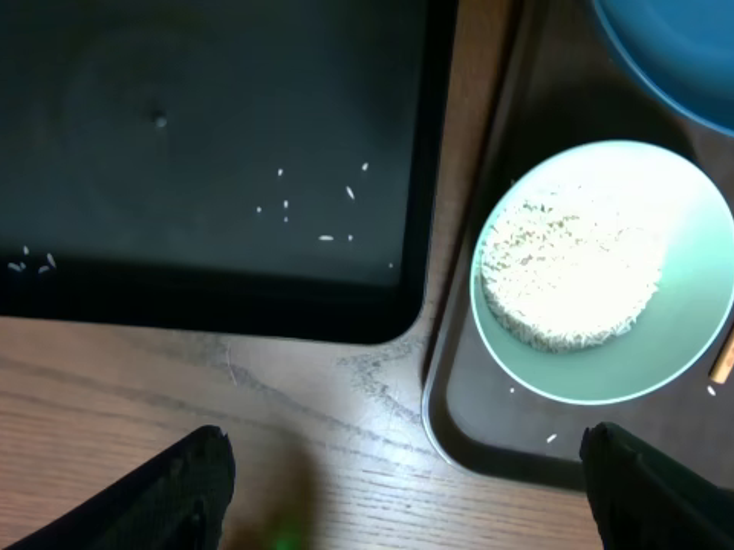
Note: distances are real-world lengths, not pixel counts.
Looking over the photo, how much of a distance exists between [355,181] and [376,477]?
6.86 inches

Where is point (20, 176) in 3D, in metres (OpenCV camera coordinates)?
(-0.170, -0.049, 0.256)

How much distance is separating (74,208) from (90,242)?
0.060 ft

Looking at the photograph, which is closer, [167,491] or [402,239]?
[167,491]

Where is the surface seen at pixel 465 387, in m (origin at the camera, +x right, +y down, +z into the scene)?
(0.056, 0.063, 0.275)

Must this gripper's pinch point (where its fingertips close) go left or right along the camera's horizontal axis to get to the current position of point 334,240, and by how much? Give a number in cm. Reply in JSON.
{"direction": "left", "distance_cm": 2.2}

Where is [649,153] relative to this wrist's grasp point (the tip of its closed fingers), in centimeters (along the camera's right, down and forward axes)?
(11.3, -8.5, 10.5)

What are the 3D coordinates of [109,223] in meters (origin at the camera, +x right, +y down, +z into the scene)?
(-0.130, -0.026, 0.260)

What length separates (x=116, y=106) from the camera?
245 mm

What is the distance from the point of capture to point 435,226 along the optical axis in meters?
0.255

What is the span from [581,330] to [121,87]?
0.843 feet

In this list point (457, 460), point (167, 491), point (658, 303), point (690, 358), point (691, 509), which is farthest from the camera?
point (457, 460)

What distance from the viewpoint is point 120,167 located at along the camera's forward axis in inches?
9.95

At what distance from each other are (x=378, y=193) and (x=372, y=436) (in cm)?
14.0

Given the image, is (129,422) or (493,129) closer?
(493,129)

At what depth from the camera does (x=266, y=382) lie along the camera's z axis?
0.282 m

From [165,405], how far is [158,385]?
13mm

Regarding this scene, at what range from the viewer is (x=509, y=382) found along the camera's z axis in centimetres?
27.3

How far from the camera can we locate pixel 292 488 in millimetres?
300

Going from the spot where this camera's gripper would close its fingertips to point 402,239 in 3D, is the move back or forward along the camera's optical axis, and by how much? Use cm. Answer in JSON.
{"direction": "forward", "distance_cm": 16.0}

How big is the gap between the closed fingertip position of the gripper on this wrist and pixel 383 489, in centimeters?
22.4

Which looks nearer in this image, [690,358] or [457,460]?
[690,358]

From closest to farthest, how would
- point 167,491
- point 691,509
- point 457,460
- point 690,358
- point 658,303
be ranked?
1. point 691,509
2. point 167,491
3. point 690,358
4. point 658,303
5. point 457,460

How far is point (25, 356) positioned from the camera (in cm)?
28.5

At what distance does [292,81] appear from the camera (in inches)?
9.39

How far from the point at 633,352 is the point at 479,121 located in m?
0.139

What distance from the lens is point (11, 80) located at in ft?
0.803
